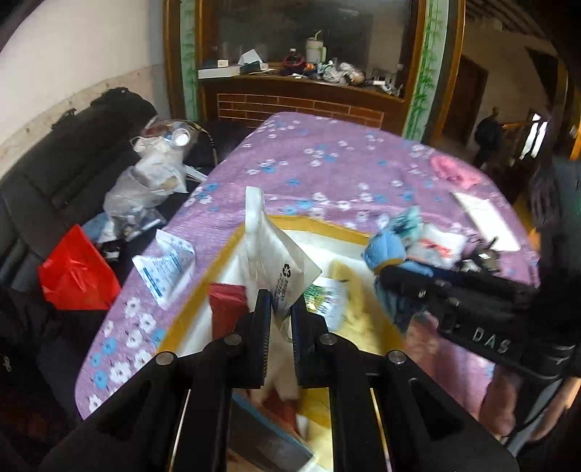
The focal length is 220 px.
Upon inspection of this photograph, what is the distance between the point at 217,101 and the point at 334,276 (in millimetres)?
1327

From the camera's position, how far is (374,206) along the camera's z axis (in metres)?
0.317

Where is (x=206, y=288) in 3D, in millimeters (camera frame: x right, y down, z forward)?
(-71, 48, 206)

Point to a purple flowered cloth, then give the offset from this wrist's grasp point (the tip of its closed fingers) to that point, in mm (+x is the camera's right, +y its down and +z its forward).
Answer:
(327, 163), offset (100, -194, 314)

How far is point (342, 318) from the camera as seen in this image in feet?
0.630

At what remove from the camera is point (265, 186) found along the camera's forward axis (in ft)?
1.183

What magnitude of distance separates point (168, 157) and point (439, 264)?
3.277ft

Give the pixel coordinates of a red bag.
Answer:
(74, 273)

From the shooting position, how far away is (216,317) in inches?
7.53

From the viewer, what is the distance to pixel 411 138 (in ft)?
3.838

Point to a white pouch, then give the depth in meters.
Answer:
(165, 267), 0.204 meters

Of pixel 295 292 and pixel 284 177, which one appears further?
pixel 284 177

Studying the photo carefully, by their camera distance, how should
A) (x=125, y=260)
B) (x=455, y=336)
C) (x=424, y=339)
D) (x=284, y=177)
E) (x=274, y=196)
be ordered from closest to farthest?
(x=455, y=336)
(x=424, y=339)
(x=274, y=196)
(x=284, y=177)
(x=125, y=260)

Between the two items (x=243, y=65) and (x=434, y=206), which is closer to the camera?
(x=434, y=206)

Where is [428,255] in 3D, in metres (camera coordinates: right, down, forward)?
(0.193, 0.022, 0.243)

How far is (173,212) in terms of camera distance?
30.81 inches

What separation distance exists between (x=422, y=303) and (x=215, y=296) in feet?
0.575

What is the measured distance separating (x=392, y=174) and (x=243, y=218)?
35.5 cm

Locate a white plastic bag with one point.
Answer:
(270, 251)

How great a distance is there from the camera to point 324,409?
12.4 centimetres

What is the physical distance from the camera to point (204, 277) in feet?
0.666
